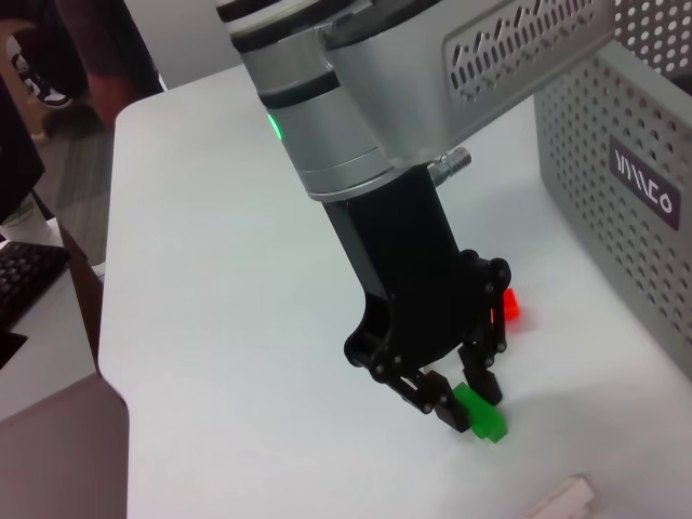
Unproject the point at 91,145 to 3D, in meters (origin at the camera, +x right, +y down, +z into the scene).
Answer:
(-1.020, -0.462, 2.582)

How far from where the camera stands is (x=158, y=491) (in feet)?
1.237

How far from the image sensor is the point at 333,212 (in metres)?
0.244

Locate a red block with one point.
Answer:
(507, 305)

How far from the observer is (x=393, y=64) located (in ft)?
0.610

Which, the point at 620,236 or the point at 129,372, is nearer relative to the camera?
the point at 620,236

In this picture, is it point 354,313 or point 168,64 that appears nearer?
point 354,313

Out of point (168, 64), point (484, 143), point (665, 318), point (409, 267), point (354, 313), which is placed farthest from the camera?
point (168, 64)

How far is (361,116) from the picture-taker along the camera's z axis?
0.207 meters

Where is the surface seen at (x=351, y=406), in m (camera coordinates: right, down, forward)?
(0.000, 0.083, 0.383)

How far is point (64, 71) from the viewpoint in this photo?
240.9cm

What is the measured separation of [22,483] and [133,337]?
44.6 cm

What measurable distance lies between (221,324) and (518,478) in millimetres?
227

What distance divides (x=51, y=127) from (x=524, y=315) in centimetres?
268.7

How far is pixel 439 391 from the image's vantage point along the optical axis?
314mm

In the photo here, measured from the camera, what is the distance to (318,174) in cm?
22.5

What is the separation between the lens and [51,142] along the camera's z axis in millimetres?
2693

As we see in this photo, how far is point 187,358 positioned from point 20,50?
232.9cm
